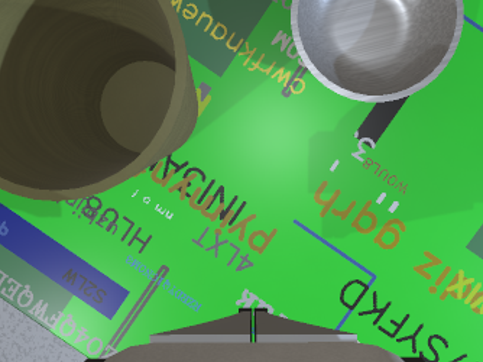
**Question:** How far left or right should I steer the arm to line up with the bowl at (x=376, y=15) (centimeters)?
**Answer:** right by 6.1

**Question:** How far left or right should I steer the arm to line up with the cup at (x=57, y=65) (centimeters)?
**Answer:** left by 8.0

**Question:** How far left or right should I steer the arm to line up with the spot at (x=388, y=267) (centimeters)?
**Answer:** right by 7.0

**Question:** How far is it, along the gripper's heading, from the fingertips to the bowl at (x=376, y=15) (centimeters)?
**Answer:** 5.1

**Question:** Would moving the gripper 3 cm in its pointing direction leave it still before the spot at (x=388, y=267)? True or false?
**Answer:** true

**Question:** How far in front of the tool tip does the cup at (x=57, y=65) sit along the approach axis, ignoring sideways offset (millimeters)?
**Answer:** 14

